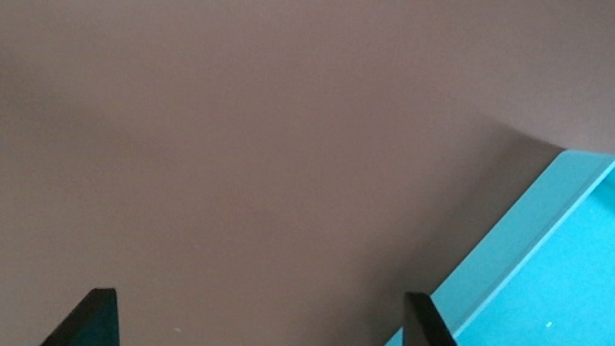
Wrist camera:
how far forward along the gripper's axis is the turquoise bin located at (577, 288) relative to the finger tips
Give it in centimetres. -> Close to 29.6 cm.
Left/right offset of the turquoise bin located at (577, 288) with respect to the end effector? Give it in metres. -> About 0.290 m right.
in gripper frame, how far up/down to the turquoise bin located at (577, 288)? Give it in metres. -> The gripper should go 0.136 m down.
